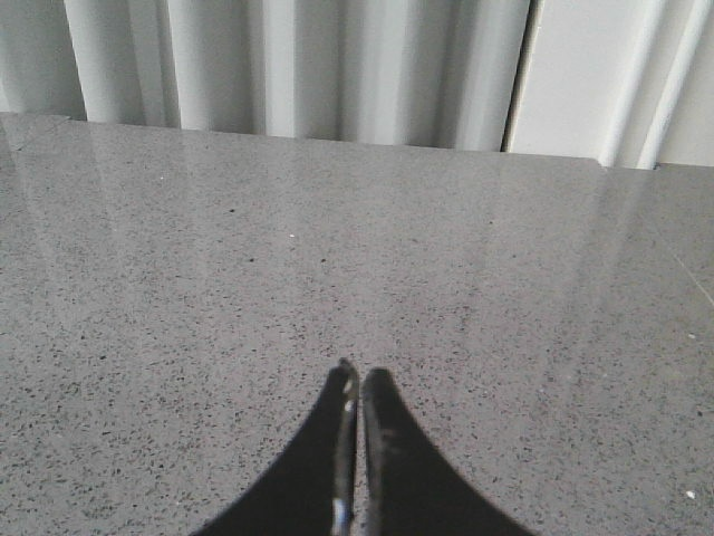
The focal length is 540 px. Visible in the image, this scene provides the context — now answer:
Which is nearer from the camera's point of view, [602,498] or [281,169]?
[602,498]

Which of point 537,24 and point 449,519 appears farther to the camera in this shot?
point 537,24

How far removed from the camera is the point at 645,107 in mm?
645

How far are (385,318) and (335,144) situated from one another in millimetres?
354

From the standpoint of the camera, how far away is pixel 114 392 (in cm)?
32.6

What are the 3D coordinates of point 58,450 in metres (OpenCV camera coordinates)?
(-0.159, 0.102, 0.290)

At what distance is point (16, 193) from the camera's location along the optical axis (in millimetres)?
527

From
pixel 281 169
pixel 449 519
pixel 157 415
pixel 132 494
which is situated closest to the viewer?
pixel 449 519

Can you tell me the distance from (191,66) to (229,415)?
49.4 cm

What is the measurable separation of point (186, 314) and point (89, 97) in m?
0.45

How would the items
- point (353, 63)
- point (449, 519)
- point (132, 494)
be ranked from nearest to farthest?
1. point (449, 519)
2. point (132, 494)
3. point (353, 63)

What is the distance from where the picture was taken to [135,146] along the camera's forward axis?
2.109 feet

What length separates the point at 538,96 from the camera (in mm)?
662

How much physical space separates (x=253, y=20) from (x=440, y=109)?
252 millimetres

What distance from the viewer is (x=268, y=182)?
1.923 ft

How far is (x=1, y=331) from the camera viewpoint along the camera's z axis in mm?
364

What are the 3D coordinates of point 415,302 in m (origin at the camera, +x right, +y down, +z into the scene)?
(0.042, 0.035, 0.419)

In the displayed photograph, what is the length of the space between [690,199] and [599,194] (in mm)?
102

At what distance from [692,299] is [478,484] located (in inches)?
10.76

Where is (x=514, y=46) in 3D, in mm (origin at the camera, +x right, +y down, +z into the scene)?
(178, -244, 640)

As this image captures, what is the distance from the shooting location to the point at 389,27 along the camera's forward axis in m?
0.63

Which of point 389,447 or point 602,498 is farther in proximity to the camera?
point 602,498

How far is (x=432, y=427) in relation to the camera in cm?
31.8
